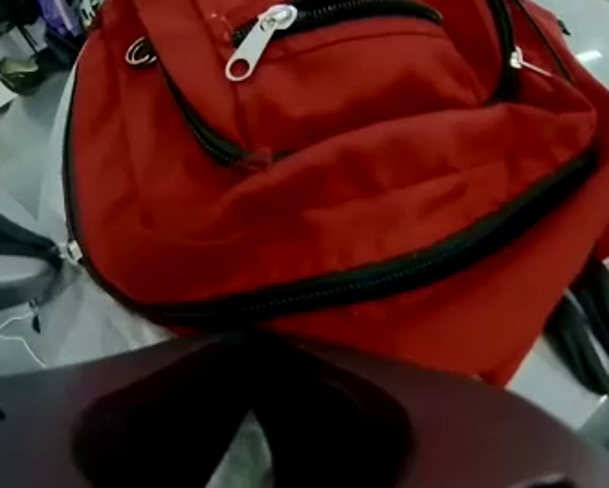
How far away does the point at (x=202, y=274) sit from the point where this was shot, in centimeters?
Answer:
It's roughly 9.9 cm from the lens.
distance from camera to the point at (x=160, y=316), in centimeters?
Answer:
Maybe 10.0 cm.
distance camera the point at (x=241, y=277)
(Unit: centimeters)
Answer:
The depth is 10.1 cm.
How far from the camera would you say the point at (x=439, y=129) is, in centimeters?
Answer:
Approximately 11.7 cm.
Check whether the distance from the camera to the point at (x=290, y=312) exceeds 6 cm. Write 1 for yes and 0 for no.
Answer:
1
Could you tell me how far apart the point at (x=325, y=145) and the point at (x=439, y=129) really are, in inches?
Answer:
Straight line: 2.3 in.
